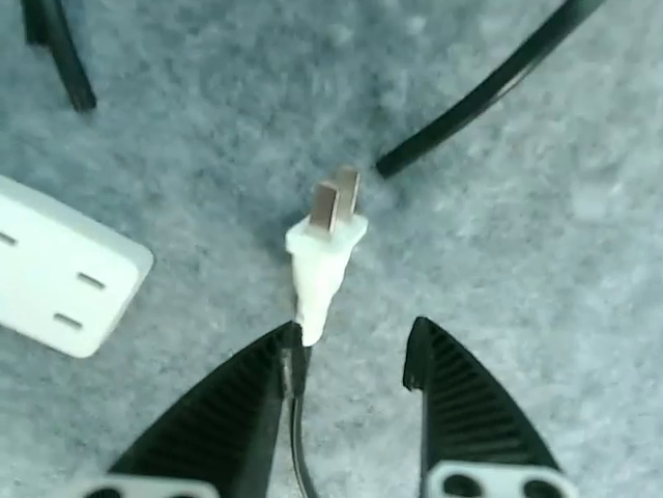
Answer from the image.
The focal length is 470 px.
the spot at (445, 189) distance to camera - 126 mm
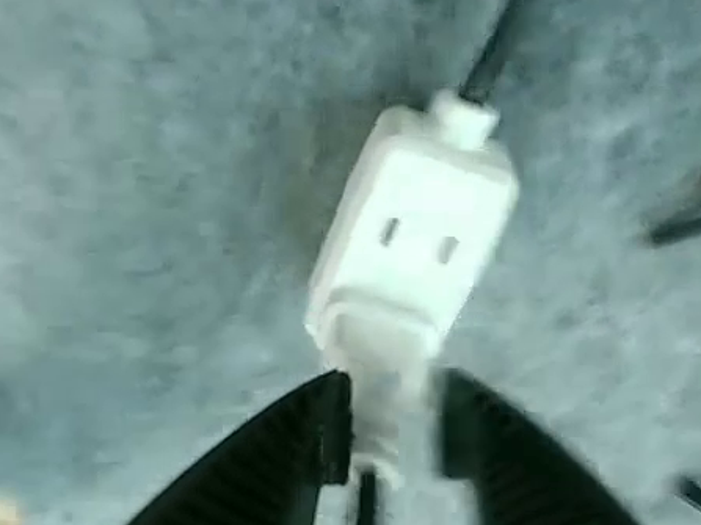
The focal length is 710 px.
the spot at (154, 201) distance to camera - 163 mm
